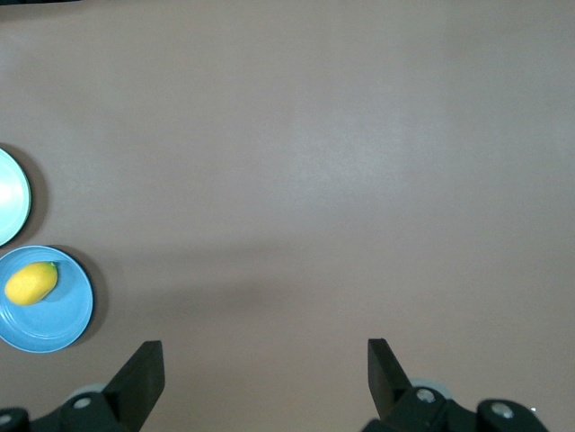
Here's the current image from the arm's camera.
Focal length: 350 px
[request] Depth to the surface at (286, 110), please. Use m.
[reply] About 0.620 m.
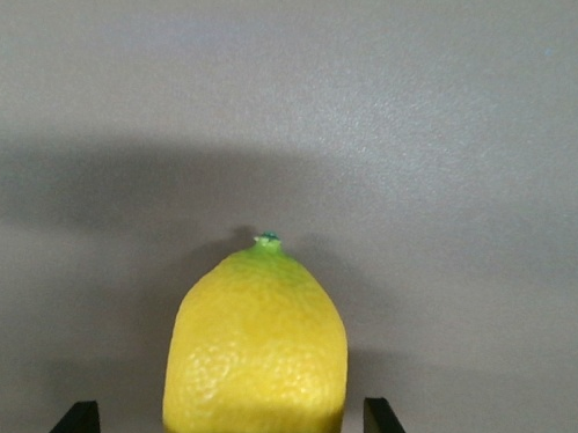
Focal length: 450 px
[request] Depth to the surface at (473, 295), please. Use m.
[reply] About 0.175 m.
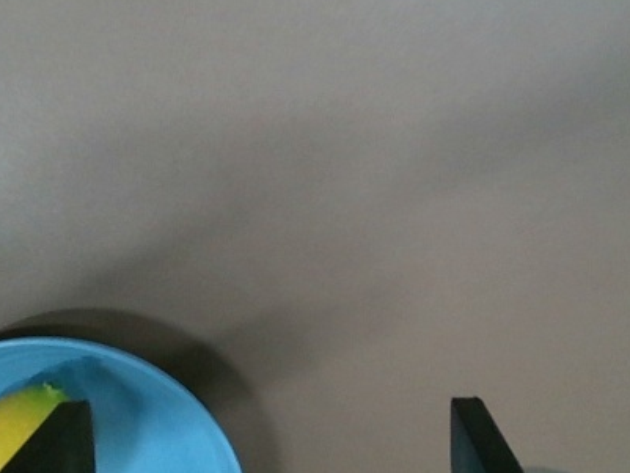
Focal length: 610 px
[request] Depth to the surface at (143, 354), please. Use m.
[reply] About 0.326 m.
